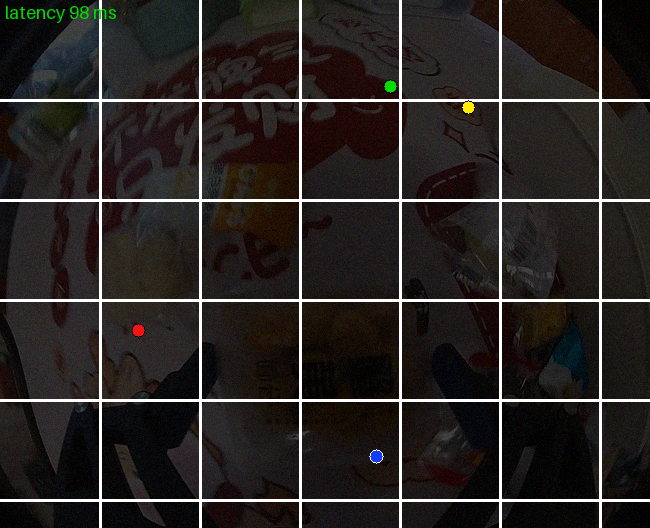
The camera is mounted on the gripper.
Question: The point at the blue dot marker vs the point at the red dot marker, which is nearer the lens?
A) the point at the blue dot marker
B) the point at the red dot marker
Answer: A) the point at the blue dot marker

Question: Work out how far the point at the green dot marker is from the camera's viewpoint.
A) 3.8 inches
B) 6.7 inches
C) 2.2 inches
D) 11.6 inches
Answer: B) 6.7 inches

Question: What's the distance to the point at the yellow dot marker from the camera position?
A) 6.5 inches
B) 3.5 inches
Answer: A) 6.5 inches

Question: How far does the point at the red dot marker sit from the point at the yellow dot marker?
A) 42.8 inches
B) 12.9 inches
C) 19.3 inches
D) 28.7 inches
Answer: B) 12.9 inches

